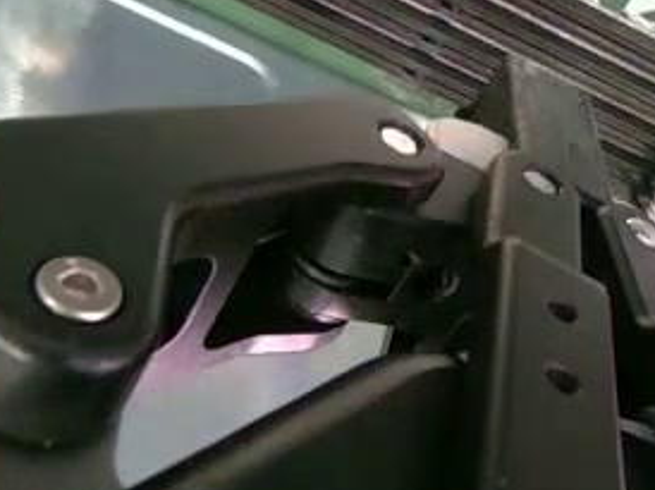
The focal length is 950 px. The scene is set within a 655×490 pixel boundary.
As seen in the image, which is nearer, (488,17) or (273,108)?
(273,108)

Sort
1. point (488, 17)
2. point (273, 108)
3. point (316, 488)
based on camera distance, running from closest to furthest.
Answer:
point (316, 488)
point (273, 108)
point (488, 17)

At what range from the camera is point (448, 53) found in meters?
0.22

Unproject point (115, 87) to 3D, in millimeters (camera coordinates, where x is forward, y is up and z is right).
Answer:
(209, 34, -45)

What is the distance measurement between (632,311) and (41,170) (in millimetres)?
65

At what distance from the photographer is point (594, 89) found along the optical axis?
215 millimetres

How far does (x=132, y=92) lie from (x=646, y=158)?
0.12m

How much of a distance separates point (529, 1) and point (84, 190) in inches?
5.52

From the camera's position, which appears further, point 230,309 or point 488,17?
point 488,17

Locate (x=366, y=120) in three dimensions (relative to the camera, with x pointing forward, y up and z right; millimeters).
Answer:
(116, 15, 5)

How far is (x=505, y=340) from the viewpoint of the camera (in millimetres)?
85

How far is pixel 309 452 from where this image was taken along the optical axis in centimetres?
7.7

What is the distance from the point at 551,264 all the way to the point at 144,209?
0.04m

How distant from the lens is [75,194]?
0.09 meters

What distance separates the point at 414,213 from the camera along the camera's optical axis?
0.370 feet

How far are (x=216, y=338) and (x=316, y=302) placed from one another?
1.3 centimetres

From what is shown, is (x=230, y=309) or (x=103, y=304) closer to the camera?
(x=103, y=304)

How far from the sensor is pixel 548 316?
0.298ft

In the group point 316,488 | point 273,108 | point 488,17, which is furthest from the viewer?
point 488,17

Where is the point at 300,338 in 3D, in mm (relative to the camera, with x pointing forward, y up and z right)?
(115, -11, -3)

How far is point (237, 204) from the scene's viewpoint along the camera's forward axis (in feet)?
0.32

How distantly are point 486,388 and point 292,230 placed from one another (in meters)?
0.04

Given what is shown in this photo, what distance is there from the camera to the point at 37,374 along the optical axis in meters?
0.07
